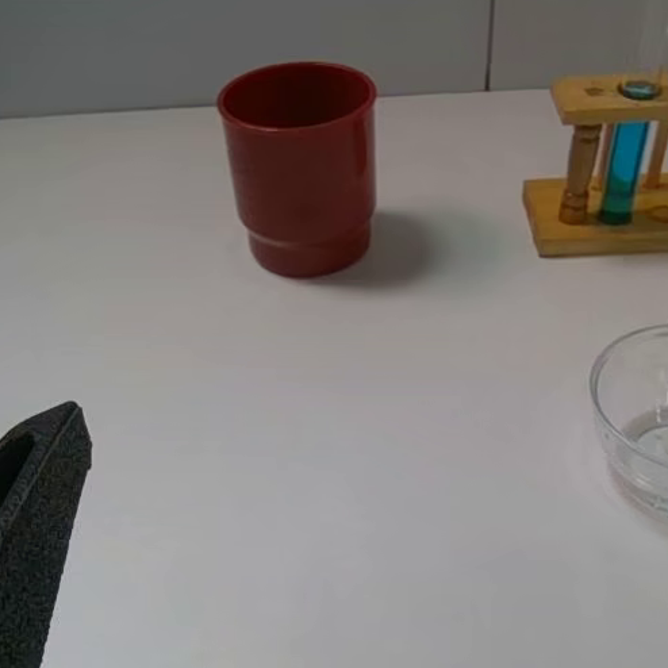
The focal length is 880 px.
Exceeds 0.1 m in width: the dark red cup? Yes or no? no
How much length does the dark red cup have (metres)? 0.115
